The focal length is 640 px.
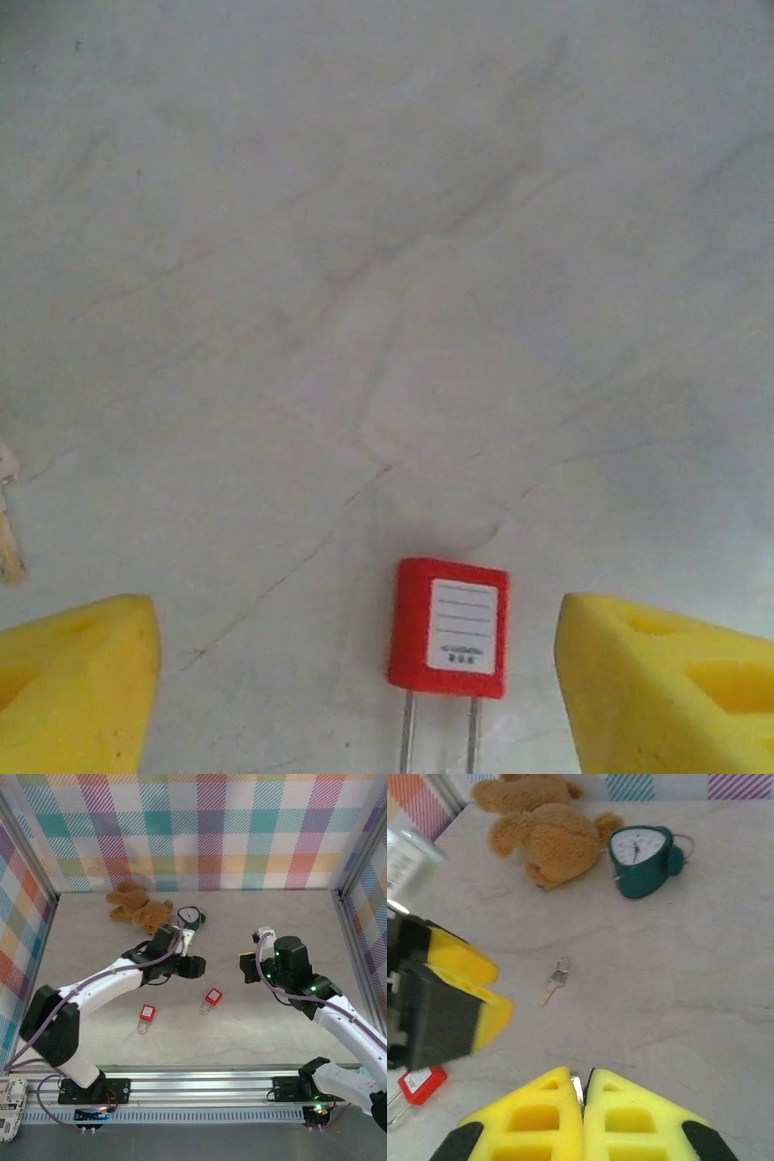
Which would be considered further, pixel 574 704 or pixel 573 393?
pixel 573 393

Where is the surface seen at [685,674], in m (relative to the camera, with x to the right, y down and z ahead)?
(0.032, 0.031, 0.069)

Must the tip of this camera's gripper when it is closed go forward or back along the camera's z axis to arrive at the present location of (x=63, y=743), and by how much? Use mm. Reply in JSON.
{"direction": "back", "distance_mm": 29}

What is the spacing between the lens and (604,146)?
37.5 cm

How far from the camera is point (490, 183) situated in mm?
327

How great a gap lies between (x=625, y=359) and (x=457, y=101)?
16.0 cm

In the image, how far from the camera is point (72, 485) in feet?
0.672

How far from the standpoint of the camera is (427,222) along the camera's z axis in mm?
302

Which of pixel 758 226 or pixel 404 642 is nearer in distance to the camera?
pixel 404 642

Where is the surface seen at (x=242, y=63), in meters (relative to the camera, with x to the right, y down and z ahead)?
(-0.066, -0.147, 0.283)

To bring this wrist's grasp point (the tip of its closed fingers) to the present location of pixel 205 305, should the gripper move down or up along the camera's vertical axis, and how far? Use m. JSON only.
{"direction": "up", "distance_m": 0.067}

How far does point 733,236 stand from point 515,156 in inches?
6.41

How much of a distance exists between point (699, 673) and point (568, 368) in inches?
9.86

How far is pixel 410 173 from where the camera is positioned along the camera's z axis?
306 mm

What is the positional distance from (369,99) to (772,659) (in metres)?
0.297

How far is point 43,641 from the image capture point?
7.2cm

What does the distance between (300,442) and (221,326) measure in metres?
0.055

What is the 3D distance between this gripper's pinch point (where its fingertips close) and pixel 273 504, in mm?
145

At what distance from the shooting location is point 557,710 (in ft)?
0.845

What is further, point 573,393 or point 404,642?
point 573,393

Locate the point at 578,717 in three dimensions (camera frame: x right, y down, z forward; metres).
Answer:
(0.026, 0.046, 0.088)

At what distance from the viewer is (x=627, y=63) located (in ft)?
1.346

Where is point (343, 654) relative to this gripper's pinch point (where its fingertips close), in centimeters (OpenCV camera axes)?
(-1.1, 6.1, 13.5)

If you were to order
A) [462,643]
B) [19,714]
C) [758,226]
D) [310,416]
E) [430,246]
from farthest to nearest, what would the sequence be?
[758,226], [430,246], [310,416], [462,643], [19,714]

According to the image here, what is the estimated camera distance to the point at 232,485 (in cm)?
22.8

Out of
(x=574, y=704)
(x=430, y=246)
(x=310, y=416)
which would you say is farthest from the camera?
(x=430, y=246)

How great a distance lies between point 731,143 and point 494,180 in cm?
21.1
